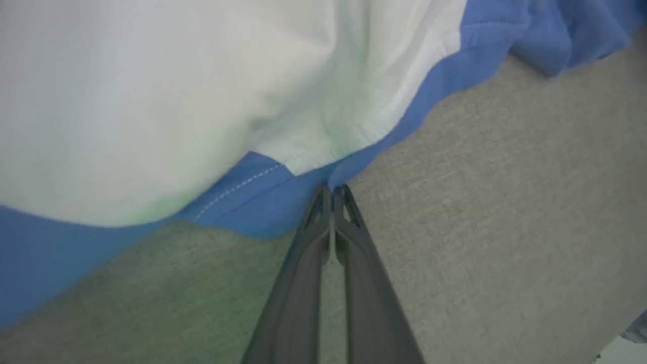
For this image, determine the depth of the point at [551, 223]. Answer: 13.4 centimeters
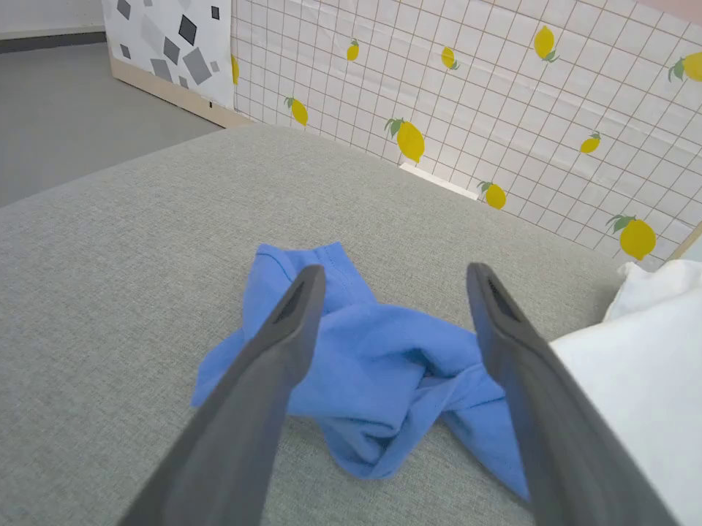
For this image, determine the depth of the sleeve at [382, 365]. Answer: 19.4 centimeters
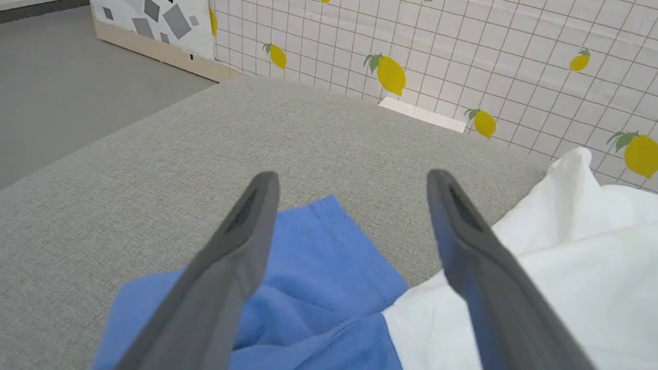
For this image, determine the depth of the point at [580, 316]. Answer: 24.2 centimeters
